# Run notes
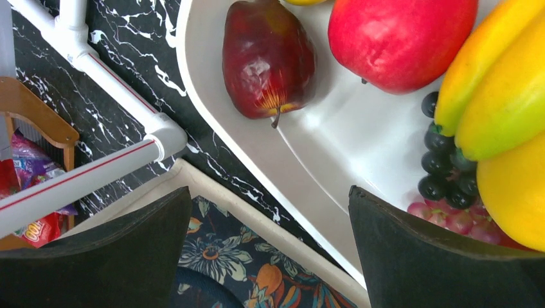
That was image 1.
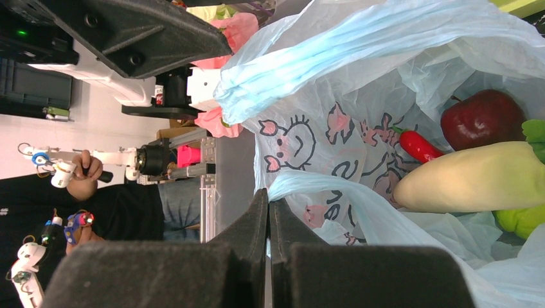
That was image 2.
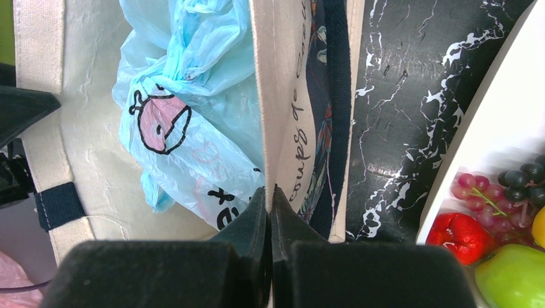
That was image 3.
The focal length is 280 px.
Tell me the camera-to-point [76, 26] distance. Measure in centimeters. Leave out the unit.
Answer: 22.2
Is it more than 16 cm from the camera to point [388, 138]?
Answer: Yes
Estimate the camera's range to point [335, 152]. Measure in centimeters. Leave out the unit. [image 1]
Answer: 26.0
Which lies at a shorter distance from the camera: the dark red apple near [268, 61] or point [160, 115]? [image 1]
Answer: dark red apple near [268, 61]
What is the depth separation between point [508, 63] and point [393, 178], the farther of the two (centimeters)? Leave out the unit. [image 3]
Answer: 12.3
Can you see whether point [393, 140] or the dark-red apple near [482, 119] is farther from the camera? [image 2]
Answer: point [393, 140]
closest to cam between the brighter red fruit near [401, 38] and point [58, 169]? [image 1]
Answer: brighter red fruit near [401, 38]
